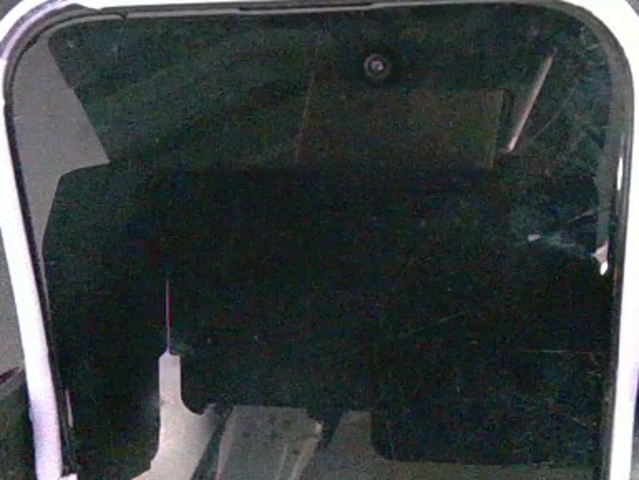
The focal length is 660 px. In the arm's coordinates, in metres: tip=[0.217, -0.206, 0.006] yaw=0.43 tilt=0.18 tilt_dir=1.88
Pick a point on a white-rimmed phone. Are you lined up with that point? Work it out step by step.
White-rimmed phone: at (321, 258)
Where the gripper would land: (359, 404)
Error right in the picture ≈ -0.004 m
Error up in the picture ≈ 0.026 m
Picture right, in the arm's axes = (cos(yaw), sin(yaw)) = (cos(0.43), sin(0.43)) = (0.909, 0.417)
Picture up, in the arm's axes = (-sin(yaw), cos(yaw)) = (-0.417, 0.909)
Move = error right × picture right + error up × picture up = -0.004 × (0.909, 0.417) + 0.026 × (-0.417, 0.909) = (-0.014, 0.022) m
Target = tip + move = (0.217, -0.206) + (-0.014, 0.022) = (0.203, -0.184) m
Length of the move = √((-0.014)² + 0.022²) = 0.026 m
Lined up (within 0.02 m)? 0.026 ≥ 0.02, so no
